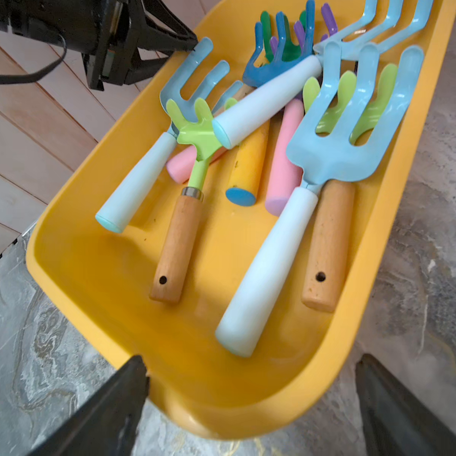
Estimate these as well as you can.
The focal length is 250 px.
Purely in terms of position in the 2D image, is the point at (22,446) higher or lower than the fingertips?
Lower
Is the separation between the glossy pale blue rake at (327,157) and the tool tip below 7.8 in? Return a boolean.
True
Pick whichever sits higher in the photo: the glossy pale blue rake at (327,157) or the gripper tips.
The glossy pale blue rake at (327,157)
